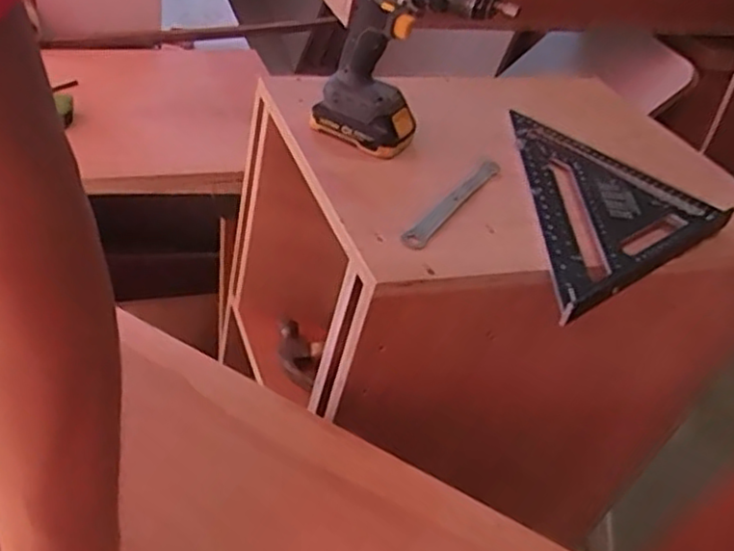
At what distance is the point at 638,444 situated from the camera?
1.05 meters

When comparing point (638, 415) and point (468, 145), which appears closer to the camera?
point (468, 145)

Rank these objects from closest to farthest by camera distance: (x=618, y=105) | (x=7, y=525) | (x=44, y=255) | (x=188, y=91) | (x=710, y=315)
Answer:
(x=44, y=255), (x=7, y=525), (x=710, y=315), (x=618, y=105), (x=188, y=91)

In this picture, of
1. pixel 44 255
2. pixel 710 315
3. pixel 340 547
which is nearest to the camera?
pixel 44 255

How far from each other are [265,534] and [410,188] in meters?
0.40

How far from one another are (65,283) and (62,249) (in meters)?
0.01

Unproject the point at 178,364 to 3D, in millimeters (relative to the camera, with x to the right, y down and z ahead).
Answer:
(-184, 87, 650)

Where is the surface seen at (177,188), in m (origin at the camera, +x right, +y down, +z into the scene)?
(-0.298, -0.137, 1.042)

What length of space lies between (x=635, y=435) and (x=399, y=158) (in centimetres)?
52.0

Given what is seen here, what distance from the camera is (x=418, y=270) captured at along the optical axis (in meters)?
0.67

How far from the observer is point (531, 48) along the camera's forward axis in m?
1.36

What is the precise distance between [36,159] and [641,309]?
0.71 meters

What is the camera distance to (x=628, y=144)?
0.98 meters

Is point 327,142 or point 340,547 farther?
point 327,142

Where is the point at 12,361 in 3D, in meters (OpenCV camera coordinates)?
(-0.148, 0.036, 0.266)

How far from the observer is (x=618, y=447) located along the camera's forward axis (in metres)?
1.01

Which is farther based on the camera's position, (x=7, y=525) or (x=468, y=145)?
(x=468, y=145)

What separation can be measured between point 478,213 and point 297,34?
0.91m

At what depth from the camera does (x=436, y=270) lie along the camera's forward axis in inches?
26.29

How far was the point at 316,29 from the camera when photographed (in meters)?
1.46

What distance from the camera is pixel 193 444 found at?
1.941 ft

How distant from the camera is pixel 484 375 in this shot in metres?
0.81

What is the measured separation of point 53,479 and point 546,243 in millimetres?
558
